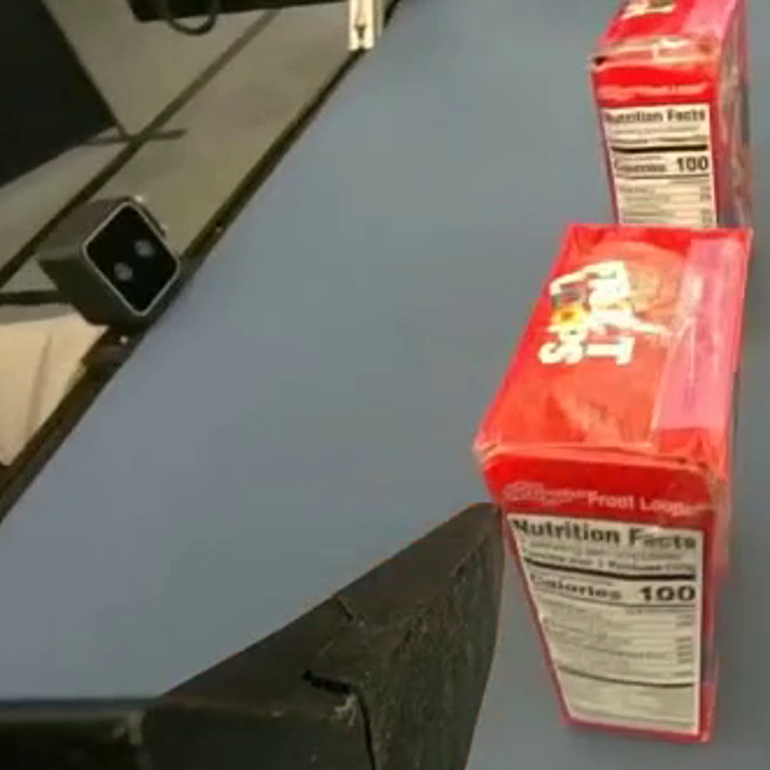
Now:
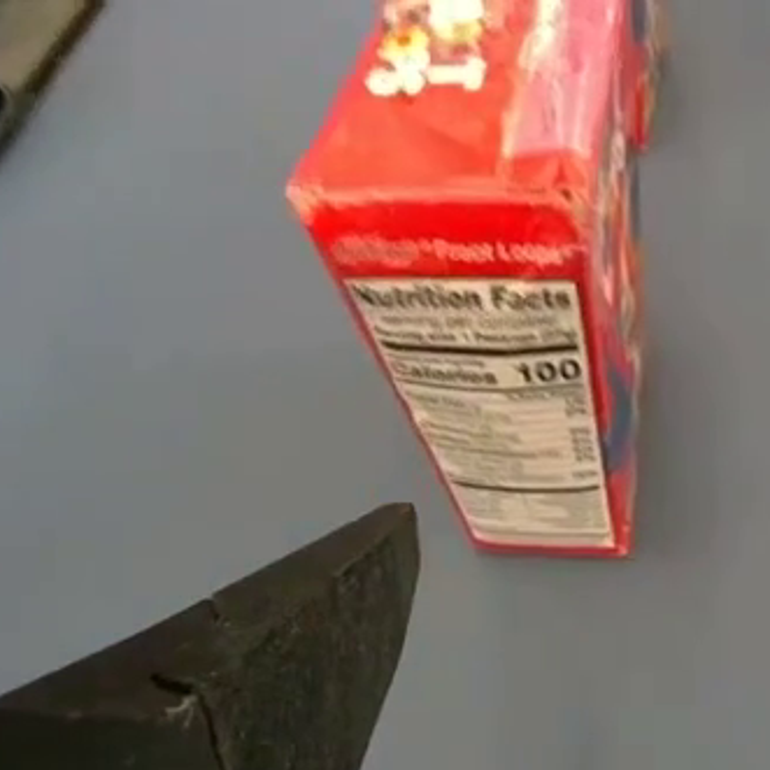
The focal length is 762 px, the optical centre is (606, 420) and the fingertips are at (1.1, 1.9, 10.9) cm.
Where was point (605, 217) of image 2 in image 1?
[722, 460]
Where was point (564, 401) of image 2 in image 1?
[675, 616]
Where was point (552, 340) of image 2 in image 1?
[675, 571]
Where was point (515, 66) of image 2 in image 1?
[659, 345]
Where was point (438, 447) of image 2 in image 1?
[554, 641]
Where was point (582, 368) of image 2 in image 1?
[696, 593]
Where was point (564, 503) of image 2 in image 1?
[658, 695]
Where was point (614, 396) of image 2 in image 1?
[716, 610]
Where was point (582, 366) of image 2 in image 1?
[697, 591]
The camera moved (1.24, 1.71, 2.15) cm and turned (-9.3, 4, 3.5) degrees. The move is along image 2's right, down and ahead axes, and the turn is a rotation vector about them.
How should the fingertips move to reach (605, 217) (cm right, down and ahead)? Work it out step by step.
Same point in image 1: (722, 460)
Lens distortion: small
With the camera's turn undone = (722, 460) rotated by (9.3, -4, -3.5) degrees = (667, 331)
Disparity in y = 331 − 217 = 114 px
Pixels from centre = 331 − 420 = -89 px
Depth = (focal length × move down − pixels from centre × move ahead) / disparity = (762 × 1.71 − (-89) × 2.15) / 114 = (1303.02 − (-191.35)) / 114 = 1494.37 / 114 = 13.1 cm
Right of the camera = (x − centre x) × depth / focal length = (605 − 606) × 13.1 / 762 = 0.0 cm
Down from the camera = (y − centre y) × depth / focal length = (217 − 420) × 13.1 / 762 = -3.5 cm
Offset = (right, down, depth) − fingertips = (0.0, -3.5, 13.1) − (1.1, 1.9, 10.9) = (-1.1, -5.4, 2.2) cm
Would closing now pinch that exact spot? no
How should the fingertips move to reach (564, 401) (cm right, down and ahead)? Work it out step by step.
Same point in image 1: (675, 616)
Lens distortion: small
With the camera's turn undone = (675, 616) rotated by (9.3, -4, -3.5) degrees = (628, 485)
Disparity in y = 485 − 401 = 84 px
Pixels from centre = 485 − 420 = 65 px
Depth = (focal length × move down − pixels from centre × move ahead) / disparity = (762 × 1.71 − 65 × 2.15) / 84 = (1303.02 − 139.75) / 84 = 1163.27 / 84 = 13.8 cm
Right of the camera = (x − centre x) × depth / focal length = (564 − 606) × 13.8 / 762 = -0.8 cm
Down from the camera = (y − centre y) × depth / focal length = (401 − 420) × 13.8 / 762 = -0.3 cm
Offset = (right, down, depth) − fingertips = (-0.8, -0.3, 13.8) − (1.1, 1.9, 10.9) = (-1.9, -2.2, 2.9) cm
Would closing now pinch that exact spot? no
